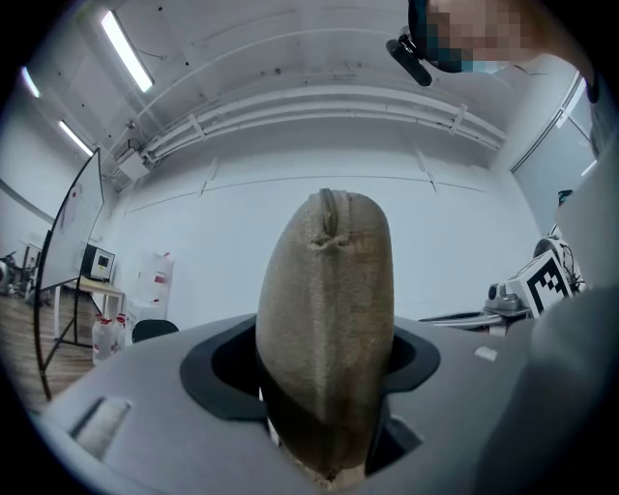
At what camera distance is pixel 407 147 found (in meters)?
1.322

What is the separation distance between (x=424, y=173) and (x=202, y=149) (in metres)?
3.020

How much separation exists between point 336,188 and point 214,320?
4.658 feet

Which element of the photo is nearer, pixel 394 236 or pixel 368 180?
pixel 394 236

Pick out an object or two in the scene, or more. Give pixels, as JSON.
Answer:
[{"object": "pouch", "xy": [327, 309]}]

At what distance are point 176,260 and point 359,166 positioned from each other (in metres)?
1.968

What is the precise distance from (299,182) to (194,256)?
1150mm

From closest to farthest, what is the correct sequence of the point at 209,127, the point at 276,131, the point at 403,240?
the point at 403,240 → the point at 209,127 → the point at 276,131

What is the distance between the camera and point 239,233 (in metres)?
1.123

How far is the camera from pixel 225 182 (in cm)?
135.7

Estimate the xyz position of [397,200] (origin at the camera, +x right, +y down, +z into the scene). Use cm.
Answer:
(71.7, -37.2, 107.3)

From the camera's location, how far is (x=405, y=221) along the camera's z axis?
1.005m

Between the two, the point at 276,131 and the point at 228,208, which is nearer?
the point at 228,208

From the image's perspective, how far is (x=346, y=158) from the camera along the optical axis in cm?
130.8

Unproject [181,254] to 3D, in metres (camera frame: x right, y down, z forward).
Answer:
(-1.237, 0.087, 1.126)

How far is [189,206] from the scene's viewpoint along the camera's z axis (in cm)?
132.7

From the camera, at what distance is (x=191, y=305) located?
0.951 meters

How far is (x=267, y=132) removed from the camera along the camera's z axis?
1638 mm
